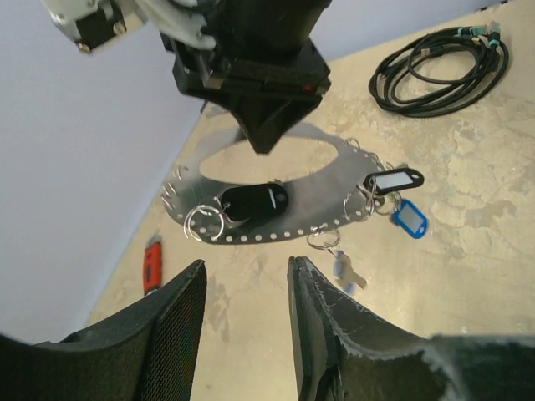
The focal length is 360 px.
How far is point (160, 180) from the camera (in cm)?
84.6
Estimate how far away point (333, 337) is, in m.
0.078
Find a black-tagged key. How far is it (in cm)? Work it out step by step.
Position in the image: (257, 200)
Edge pixels: (221, 206), (289, 198)
Span in pixels = sqrt((289 - 221)^2 + (206 - 198)^2) = 68 px
True span: about 4.7 cm
Depth = focal length * true span / span in pixels = 360 * 4.7 / 68 = 24.9 cm
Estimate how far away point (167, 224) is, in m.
0.693
